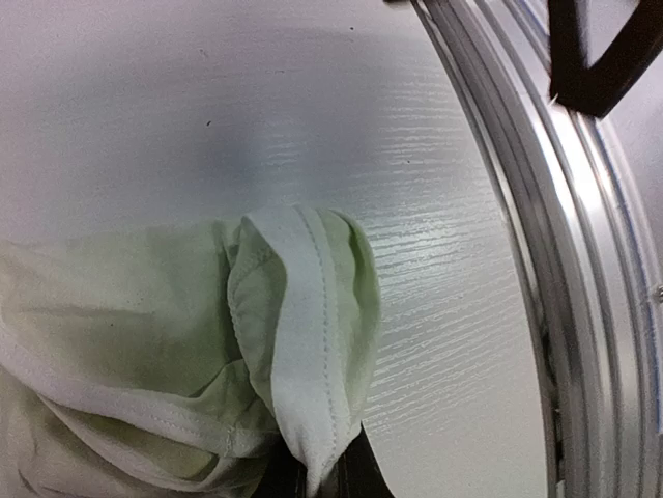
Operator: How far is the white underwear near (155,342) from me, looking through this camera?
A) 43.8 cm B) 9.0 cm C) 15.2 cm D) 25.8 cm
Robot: B
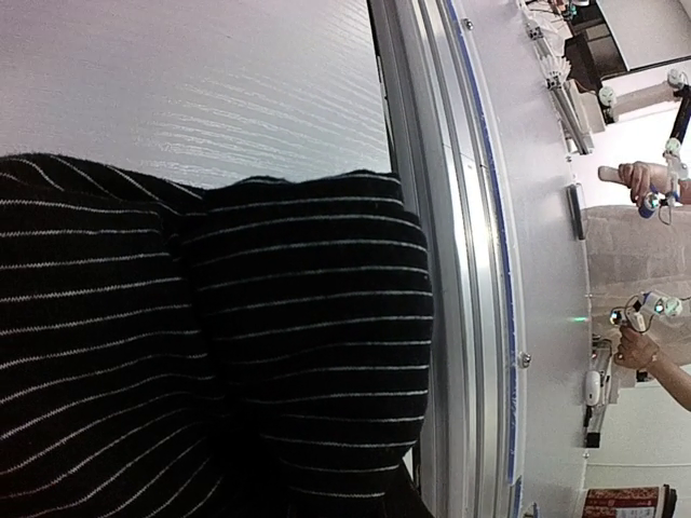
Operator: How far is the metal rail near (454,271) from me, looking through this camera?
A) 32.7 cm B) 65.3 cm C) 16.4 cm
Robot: C
